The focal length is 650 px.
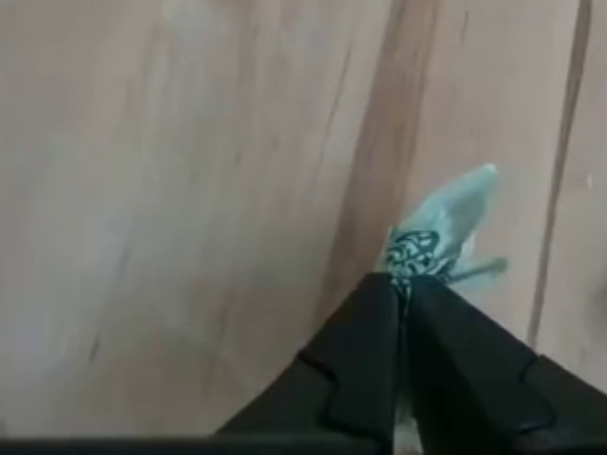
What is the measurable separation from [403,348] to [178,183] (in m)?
0.05

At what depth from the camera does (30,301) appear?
0.11m

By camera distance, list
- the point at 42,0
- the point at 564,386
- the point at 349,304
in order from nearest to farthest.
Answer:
the point at 564,386, the point at 349,304, the point at 42,0

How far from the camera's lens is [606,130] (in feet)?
0.46

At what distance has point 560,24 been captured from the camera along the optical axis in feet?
0.47

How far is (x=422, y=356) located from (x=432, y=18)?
0.257 ft

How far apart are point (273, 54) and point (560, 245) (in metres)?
0.07

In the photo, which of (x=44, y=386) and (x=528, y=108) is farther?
(x=528, y=108)

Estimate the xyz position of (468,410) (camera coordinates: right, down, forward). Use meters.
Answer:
(0.018, 0.020, 0.070)

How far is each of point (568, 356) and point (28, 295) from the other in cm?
10.1

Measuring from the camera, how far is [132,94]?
11.9 cm

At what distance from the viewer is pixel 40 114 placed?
11.5 cm

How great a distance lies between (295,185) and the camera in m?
0.12

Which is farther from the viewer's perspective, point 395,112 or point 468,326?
point 395,112

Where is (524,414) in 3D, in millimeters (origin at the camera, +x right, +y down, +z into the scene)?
(21, 18, 62)

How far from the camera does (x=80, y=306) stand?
111mm

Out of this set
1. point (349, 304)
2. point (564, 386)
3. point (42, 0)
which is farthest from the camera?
point (42, 0)

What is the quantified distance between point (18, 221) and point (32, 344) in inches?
0.81

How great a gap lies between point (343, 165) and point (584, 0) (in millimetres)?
73

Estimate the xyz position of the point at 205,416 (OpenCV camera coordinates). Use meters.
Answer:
(-0.016, 0.032, 0.113)

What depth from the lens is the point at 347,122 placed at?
12.7cm

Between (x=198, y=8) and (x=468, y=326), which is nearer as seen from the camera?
(x=468, y=326)

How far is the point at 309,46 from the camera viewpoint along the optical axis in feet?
0.42
